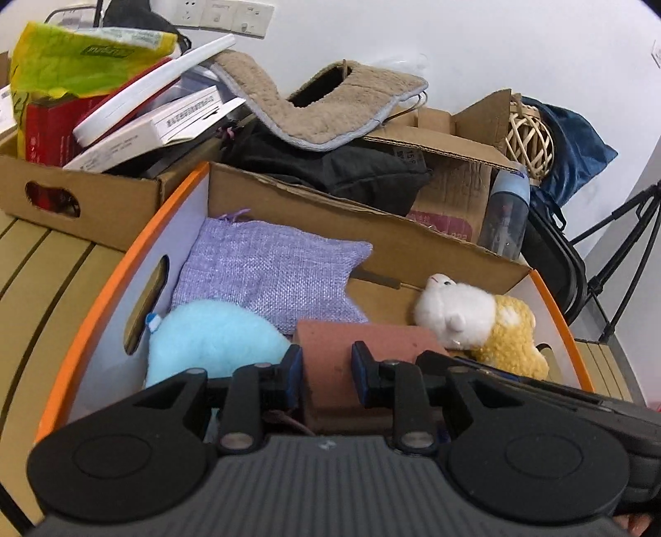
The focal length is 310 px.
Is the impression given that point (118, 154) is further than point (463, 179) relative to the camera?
No

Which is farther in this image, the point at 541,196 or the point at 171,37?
the point at 541,196

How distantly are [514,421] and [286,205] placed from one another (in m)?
0.21

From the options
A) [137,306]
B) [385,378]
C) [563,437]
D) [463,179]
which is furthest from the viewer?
[463,179]

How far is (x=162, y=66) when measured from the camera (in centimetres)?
20.4

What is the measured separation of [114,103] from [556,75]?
99.5cm

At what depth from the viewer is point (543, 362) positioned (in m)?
0.20

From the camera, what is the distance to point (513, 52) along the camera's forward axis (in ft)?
1.75

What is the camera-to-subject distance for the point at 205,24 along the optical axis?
516 mm

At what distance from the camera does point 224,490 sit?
43 mm

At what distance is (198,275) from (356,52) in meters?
0.68

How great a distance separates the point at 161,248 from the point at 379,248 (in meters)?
0.17

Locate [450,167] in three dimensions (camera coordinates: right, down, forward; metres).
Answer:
(0.173, -0.154, 0.398)

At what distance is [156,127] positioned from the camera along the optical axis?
0.512 ft

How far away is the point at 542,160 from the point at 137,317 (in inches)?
31.39

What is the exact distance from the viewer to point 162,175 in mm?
181

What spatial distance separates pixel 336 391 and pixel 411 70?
0.74 m

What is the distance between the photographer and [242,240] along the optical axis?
0.22 metres

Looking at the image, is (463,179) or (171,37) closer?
(171,37)

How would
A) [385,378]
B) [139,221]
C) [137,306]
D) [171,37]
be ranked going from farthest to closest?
[171,37] > [139,221] > [137,306] > [385,378]

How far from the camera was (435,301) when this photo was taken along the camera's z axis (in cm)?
22.5

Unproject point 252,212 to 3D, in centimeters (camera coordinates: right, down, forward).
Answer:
(-6.0, -4.9, 23.3)

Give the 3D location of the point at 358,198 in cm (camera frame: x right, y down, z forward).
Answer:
(2.8, -7.2, 28.1)
